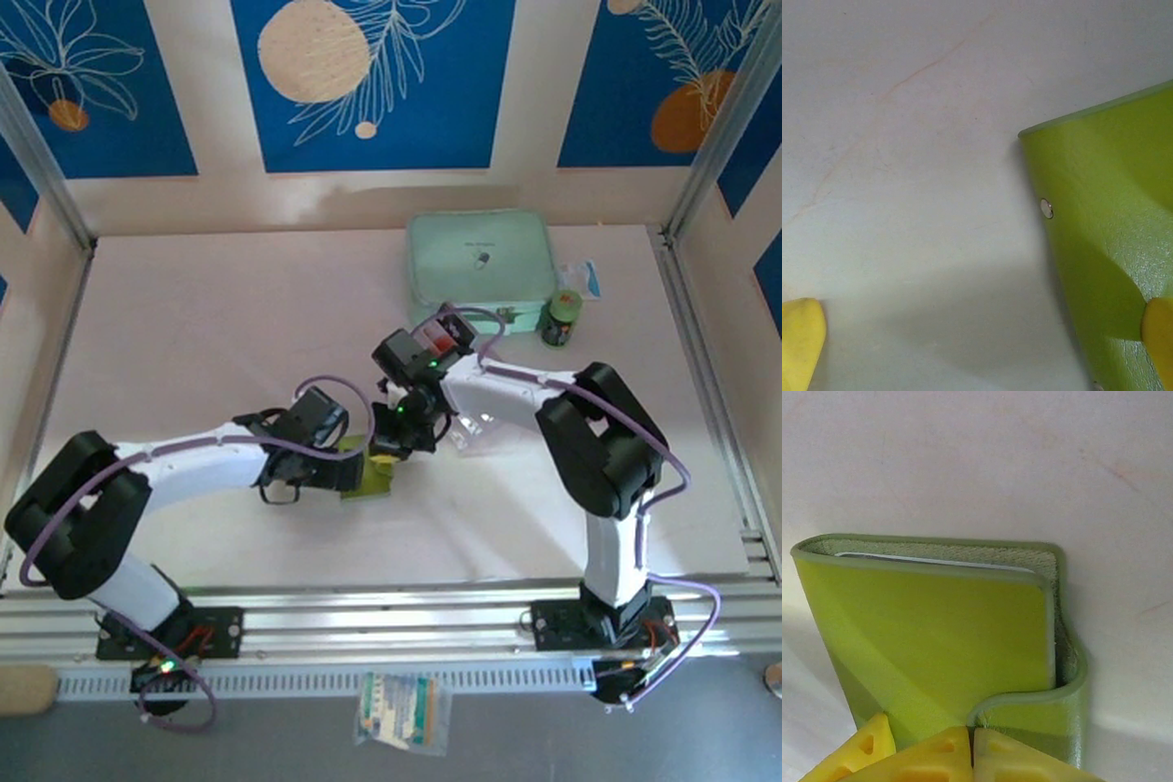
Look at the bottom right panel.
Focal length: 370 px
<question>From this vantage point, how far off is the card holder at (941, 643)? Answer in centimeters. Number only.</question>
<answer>9.2</answer>
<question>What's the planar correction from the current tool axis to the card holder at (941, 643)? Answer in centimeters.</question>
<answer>left by 0.8 and up by 2.5</answer>
